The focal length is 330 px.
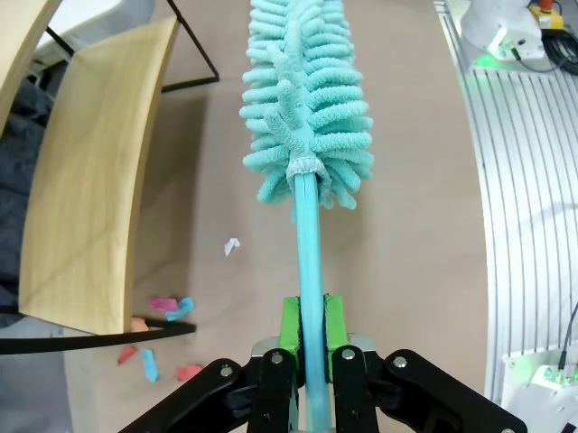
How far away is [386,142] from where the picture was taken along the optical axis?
0.437m

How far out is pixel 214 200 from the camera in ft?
1.524

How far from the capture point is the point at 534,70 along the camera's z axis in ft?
1.810

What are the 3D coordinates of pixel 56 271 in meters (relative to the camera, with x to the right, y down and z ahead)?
(-0.271, 0.057, 0.306)

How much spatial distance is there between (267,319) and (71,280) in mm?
247

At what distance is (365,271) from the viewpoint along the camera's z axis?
405 millimetres

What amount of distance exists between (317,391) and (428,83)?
47.3 cm

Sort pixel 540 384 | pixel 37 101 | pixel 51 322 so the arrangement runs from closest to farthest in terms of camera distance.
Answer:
pixel 51 322
pixel 540 384
pixel 37 101

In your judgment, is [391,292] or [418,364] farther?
[391,292]

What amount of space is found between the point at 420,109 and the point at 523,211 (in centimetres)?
29.4

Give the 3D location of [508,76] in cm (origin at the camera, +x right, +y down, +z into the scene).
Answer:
(48.7, -32.7, 56.9)

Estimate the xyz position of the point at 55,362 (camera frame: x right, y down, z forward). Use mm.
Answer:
(-1369, 813, 1418)

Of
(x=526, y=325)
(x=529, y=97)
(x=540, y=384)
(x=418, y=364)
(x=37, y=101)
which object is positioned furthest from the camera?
(x=529, y=97)

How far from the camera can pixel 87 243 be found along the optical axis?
30.4 cm

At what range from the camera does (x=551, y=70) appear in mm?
549

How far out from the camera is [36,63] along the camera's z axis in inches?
33.46

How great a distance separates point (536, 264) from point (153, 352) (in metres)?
0.668

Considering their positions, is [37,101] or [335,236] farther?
[37,101]

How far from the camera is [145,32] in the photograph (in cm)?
36.2

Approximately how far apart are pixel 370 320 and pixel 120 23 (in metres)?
0.970

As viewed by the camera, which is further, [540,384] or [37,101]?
[37,101]

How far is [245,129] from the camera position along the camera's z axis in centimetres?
48.2

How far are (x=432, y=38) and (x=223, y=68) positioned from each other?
1.200ft
